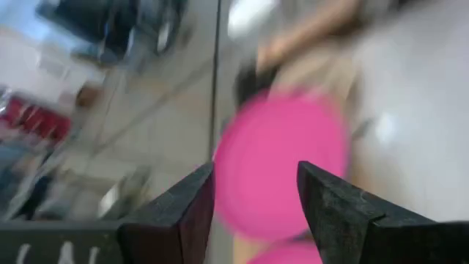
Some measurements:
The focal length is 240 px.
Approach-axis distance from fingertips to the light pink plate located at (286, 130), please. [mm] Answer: Around 180 mm forward.
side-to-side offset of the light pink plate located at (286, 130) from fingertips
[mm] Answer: That's 50 mm to the right.
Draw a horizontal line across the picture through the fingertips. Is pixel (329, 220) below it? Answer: Yes.
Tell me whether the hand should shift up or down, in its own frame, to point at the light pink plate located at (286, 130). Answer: It's down.
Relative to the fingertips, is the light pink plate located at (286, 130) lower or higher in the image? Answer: In the image, the light pink plate located at (286, 130) appears higher than the fingertips.
